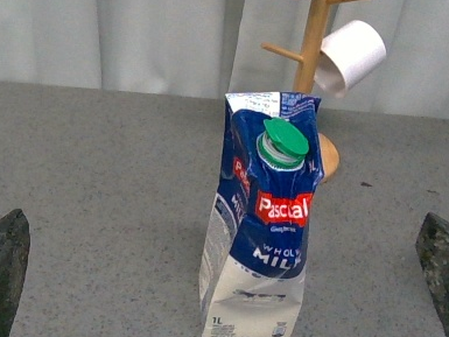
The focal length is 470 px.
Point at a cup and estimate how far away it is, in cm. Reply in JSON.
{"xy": [352, 50], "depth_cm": 52.2}
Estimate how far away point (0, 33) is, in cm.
69.7
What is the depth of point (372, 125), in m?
0.689
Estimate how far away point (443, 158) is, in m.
0.631
